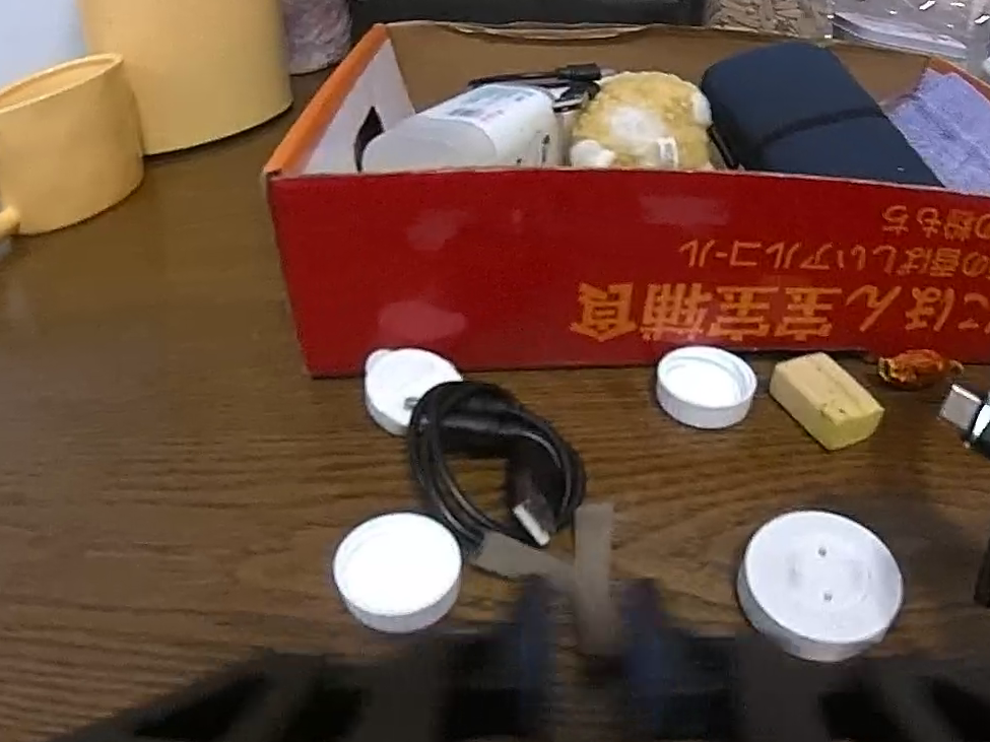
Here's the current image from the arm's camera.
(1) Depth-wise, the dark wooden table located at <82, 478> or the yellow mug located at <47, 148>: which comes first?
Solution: dark wooden table
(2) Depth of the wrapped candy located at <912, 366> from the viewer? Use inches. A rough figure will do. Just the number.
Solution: 9
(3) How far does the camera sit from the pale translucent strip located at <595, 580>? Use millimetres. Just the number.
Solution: 176
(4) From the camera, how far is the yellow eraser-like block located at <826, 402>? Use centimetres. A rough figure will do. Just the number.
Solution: 22
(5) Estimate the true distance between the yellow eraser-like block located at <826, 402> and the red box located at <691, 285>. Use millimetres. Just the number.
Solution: 53
